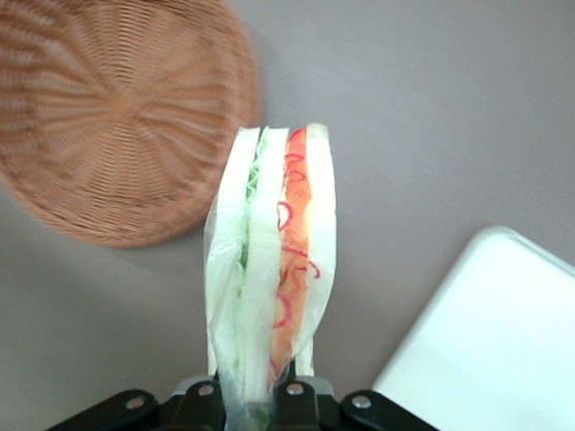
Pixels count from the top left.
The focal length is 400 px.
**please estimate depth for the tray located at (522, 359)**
Roughly 45.4 centimetres.

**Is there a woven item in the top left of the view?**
Yes, there is.

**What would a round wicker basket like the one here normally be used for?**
Holding or serving food and small items.

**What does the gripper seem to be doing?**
Picking up or moving a wrapped sandwich.

